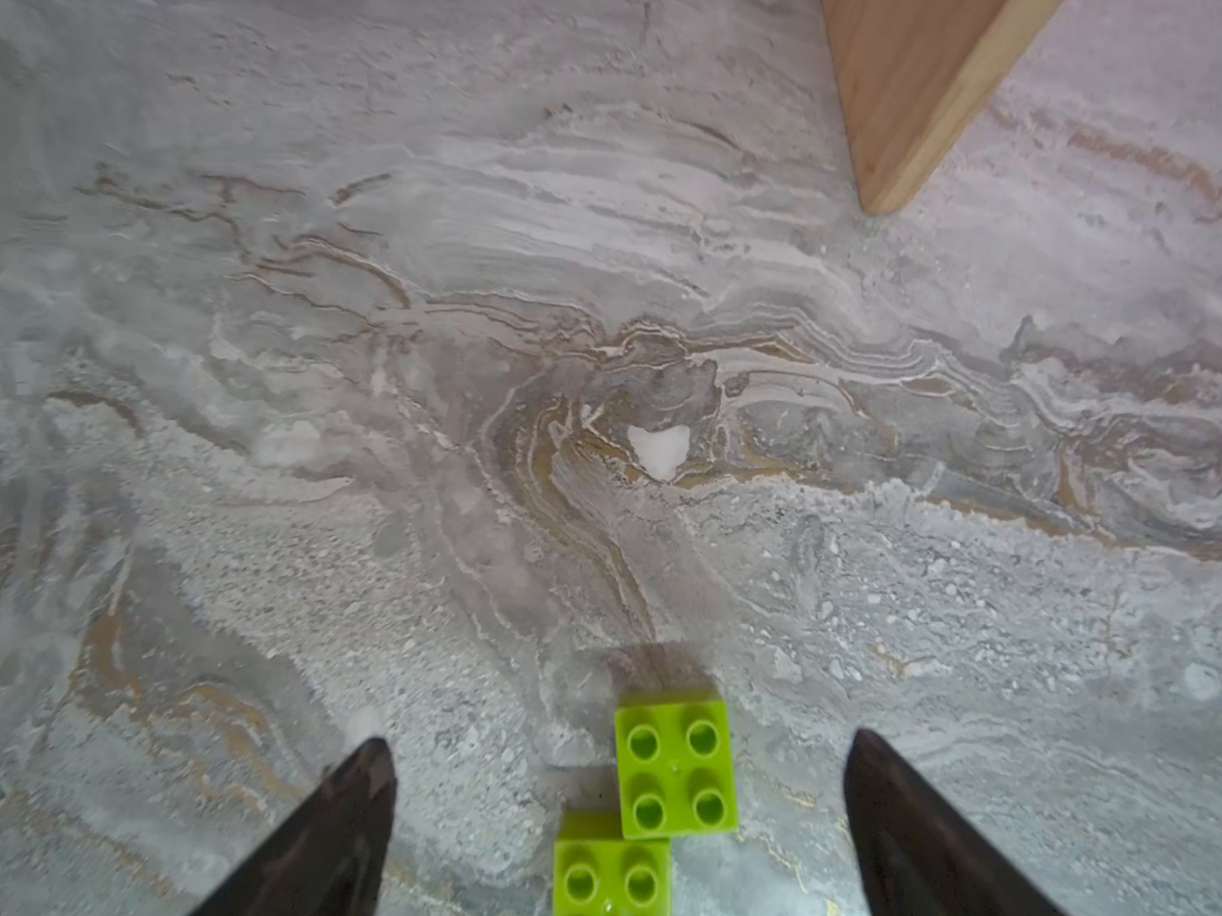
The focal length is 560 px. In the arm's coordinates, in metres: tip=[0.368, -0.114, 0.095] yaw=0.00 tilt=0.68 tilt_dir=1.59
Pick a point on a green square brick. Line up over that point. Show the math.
Green square brick: pixel (613, 875)
Spot straight below the gripper: (627, 672)
Error right in the picture ≈ -0.004 m
Error up in the picture ≈ -0.046 m
Picture right, in the arm's axes = (cos(yaw), sin(yaw)) = (cos(0.00), sin(0.00)) = (1.000, 0.000)
Picture up, in the arm's axes = (-sin(yaw), cos(yaw)) = (0.000, 1.000)
Move = error right × picture right + error up × picture up = -0.004 × (1.000, 0.000) + (-0.046) × (0.000, 1.000) = (-0.004, -0.046) m
Goal = tip + move = (0.368, -0.114) + (-0.004, -0.046) = (0.364, -0.160) m
Length of the move = √((-0.004)² + (-0.046)²) = 0.046 m
Lined up already (within 0.02 m)? 0.046 ≥ 0.02, so no
